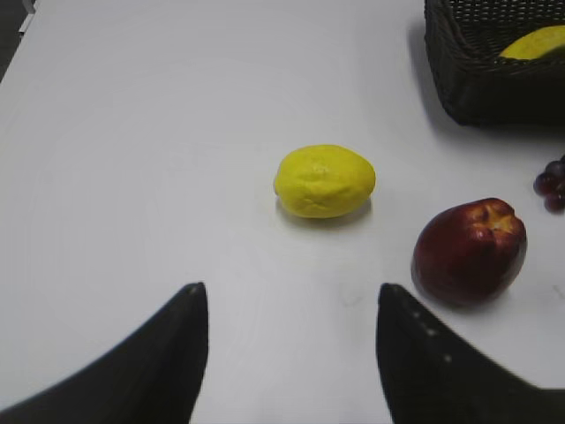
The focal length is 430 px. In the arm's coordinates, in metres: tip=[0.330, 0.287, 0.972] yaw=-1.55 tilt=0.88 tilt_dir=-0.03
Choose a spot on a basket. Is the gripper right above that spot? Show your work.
Basket: pixel (485, 88)
Going straight down, the gripper lands at: (270, 397)
Error right in the picture ≈ 0.177 m
Error up in the picture ≈ 0.236 m
Picture right, in the arm's axes = (cos(yaw), sin(yaw)) = (cos(-1.55), sin(-1.55)) = (0.021, -1.000)
Picture up, in the arm's axes = (-sin(yaw), cos(yaw)) = (1.000, 0.021)
Move = error right · picture right + error up · picture up = 0.177 · (0.021, -1.000) + 0.236 · (1.000, 0.021) = (0.240, -0.172) m
New position = tip + move = (0.330, 0.287) + (0.240, -0.172) = (0.570, 0.115) m
Length of the move = √(0.240² + (-0.172)²) = 0.295 m
Lined up (within 0.02 m)? 0.295 ≥ 0.02, so no
